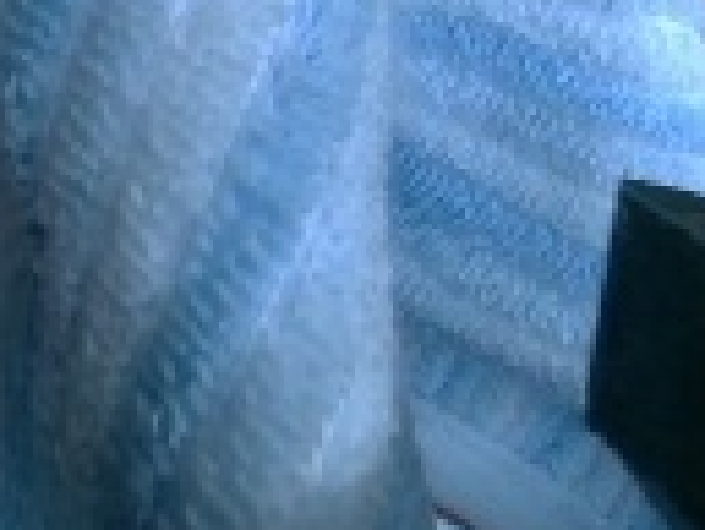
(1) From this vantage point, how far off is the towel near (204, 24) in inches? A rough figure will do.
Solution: 3 inches
